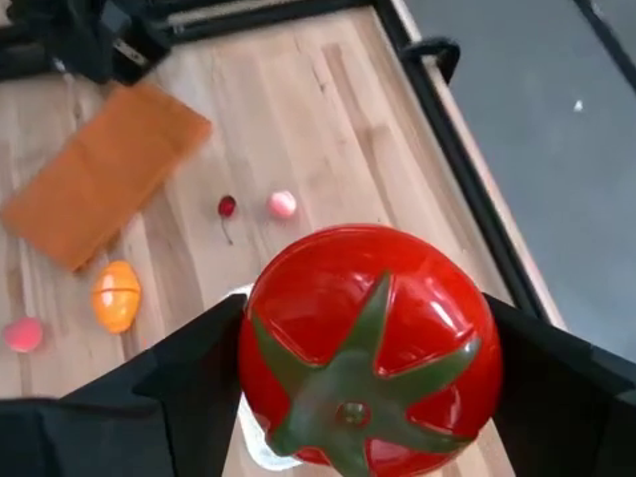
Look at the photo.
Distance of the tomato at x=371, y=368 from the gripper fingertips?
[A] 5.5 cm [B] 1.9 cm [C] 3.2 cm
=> [C]
